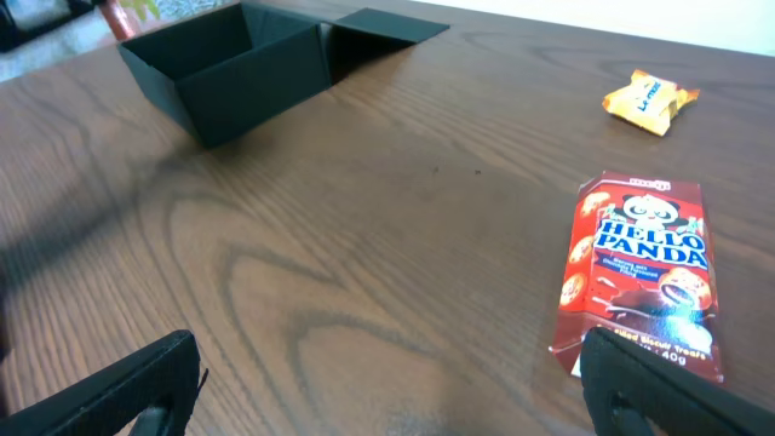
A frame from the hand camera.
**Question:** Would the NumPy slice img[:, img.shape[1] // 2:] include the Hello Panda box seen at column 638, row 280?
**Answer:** yes

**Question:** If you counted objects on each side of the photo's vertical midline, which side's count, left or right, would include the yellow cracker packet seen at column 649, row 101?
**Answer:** right

